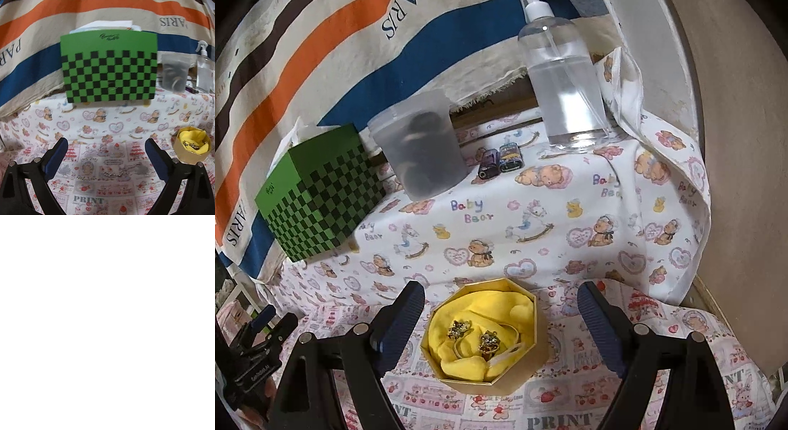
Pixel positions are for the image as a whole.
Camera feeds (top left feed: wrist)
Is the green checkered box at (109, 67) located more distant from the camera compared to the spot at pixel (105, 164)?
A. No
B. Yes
A.
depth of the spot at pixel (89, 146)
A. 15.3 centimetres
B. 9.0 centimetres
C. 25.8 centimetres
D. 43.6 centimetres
C.
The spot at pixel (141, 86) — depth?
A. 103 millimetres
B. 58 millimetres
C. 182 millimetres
C.
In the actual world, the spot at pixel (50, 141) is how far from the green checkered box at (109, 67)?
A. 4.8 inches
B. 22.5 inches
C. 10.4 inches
C.
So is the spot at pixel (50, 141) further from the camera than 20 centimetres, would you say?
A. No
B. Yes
B.
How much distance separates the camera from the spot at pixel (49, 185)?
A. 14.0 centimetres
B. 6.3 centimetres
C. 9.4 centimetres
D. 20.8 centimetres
A.
